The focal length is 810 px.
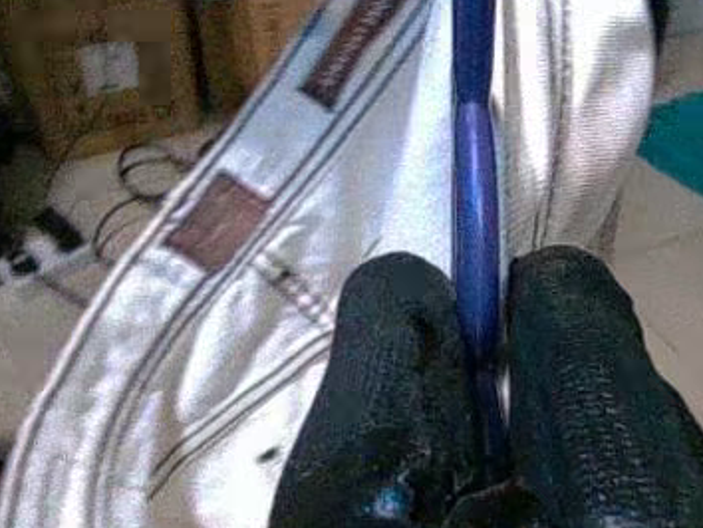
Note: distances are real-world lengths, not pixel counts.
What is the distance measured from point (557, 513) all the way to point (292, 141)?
0.562ft

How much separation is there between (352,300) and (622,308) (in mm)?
29

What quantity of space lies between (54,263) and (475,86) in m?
1.339

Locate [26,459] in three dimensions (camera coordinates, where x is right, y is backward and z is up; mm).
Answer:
(-89, -234, -54)

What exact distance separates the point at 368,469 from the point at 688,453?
25 millimetres

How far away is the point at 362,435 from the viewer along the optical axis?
66 millimetres

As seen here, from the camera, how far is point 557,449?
2.51 inches

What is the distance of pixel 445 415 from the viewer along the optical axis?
6.9cm

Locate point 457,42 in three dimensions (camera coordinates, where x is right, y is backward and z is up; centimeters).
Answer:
(1.3, -9.8, 2.8)

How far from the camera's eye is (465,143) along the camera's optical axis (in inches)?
3.80

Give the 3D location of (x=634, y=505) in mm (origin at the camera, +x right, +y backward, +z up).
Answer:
(21, -57, -18)

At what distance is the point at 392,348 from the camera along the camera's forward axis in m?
0.075

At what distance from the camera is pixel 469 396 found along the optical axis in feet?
0.249

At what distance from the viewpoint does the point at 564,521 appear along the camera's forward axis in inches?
2.34

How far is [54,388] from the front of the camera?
240mm

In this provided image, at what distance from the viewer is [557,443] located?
0.211 feet
